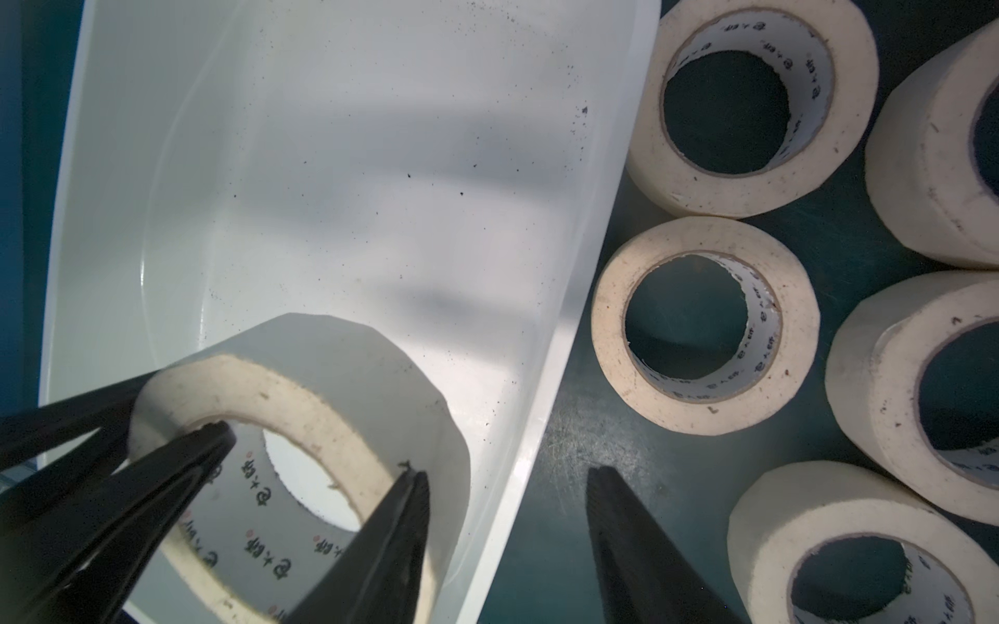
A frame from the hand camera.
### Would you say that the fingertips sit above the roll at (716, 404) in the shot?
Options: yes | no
no

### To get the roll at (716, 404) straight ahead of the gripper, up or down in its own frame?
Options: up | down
down

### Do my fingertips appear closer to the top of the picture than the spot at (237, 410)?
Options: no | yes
no

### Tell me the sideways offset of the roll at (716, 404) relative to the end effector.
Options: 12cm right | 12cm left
12cm right

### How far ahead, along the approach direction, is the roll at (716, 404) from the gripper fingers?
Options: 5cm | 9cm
9cm

